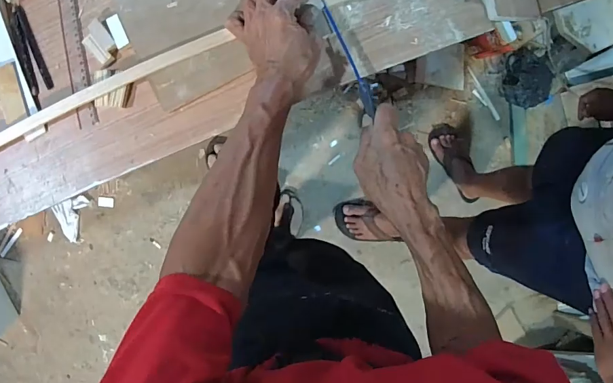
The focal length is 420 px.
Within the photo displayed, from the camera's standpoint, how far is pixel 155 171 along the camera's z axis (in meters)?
1.229

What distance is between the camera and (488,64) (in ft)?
4.368

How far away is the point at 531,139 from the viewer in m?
1.379

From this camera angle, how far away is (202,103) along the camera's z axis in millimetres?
484

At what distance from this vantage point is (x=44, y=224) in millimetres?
1197

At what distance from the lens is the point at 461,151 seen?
4.523 feet

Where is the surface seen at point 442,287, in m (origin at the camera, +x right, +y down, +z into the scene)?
(0.140, 0.100, 0.407)

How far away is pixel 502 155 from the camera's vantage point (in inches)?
55.70

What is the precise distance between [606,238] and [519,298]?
113.5 centimetres

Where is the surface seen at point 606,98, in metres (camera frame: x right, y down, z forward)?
(0.647, -0.181, 0.706)

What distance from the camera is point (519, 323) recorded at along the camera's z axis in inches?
61.86

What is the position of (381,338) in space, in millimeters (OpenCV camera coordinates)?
(88, 169, 455)

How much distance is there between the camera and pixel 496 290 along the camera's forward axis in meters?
1.494

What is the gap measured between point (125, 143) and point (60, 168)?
0.328 feet
